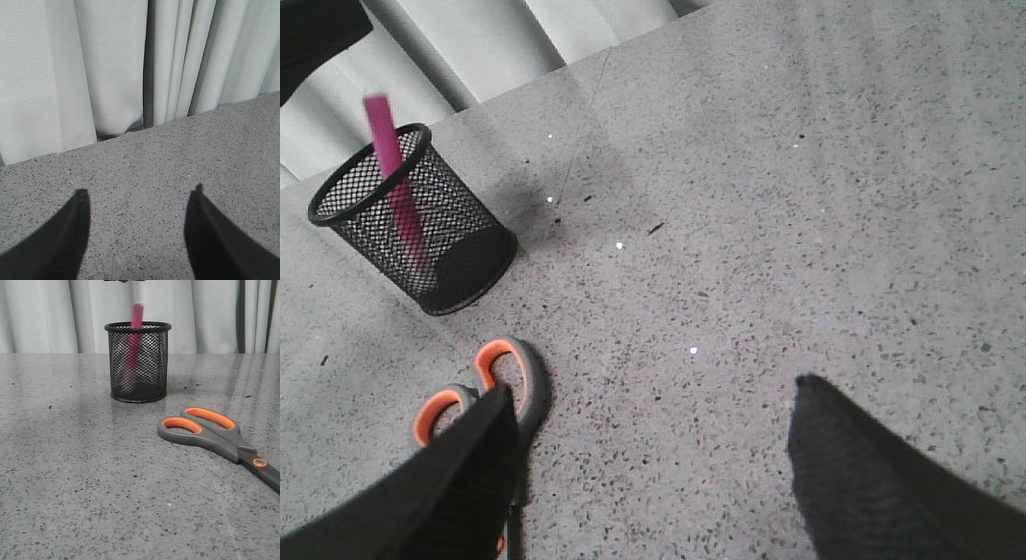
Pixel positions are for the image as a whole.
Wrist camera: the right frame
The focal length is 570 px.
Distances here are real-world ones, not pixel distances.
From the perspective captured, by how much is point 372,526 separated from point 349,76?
68.0cm

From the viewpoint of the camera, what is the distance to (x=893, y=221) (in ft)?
0.868

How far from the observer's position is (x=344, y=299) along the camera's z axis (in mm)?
464

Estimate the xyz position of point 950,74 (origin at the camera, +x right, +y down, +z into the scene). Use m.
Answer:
(0.161, -0.106, 0.317)

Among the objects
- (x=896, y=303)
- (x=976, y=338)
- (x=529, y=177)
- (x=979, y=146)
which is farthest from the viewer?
(x=529, y=177)

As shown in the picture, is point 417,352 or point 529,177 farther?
point 529,177

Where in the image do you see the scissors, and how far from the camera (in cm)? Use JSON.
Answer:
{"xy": [519, 378], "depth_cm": 31.0}

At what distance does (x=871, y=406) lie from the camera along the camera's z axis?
0.210 metres

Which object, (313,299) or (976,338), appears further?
(313,299)

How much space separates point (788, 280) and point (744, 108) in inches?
6.64

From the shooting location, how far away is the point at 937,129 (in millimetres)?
292

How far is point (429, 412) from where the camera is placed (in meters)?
0.315

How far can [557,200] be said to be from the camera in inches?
16.62

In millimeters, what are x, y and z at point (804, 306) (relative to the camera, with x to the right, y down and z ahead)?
(65, 18, 254)

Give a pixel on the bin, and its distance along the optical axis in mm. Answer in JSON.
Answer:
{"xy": [457, 250], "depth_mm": 372}

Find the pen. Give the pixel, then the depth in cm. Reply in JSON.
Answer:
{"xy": [389, 158], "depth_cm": 34.7}

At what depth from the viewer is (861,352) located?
8.92 inches

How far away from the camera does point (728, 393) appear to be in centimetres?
24.2

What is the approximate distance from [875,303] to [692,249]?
0.357 ft

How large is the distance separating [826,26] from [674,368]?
29.2 cm
